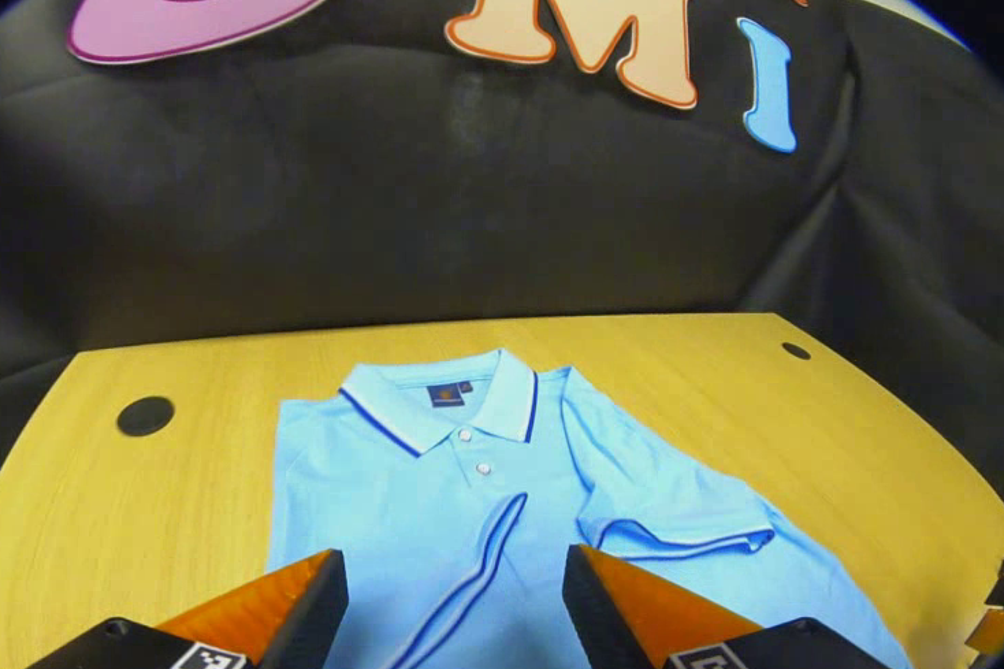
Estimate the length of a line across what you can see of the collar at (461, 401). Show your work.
True size ≈ 13.5 cm
Edge pixels: (361, 412), (536, 393)
Size in the image = √((536 − 361)² + (412 − 393)²) = 176 px
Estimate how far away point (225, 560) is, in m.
0.19
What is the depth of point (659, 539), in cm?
21.5
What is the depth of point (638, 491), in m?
0.26
